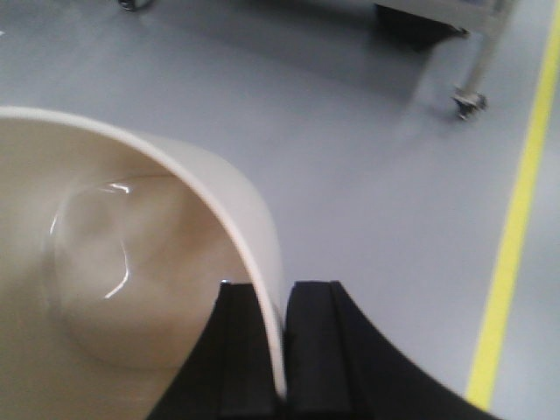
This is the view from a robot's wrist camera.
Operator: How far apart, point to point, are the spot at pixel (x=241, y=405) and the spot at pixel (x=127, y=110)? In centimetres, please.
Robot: 171.6 centimetres.
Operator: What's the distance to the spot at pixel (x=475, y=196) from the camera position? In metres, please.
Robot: 1.334 metres.
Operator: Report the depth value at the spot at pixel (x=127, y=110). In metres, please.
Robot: 1.656 metres.
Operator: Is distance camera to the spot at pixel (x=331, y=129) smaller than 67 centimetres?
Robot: No.
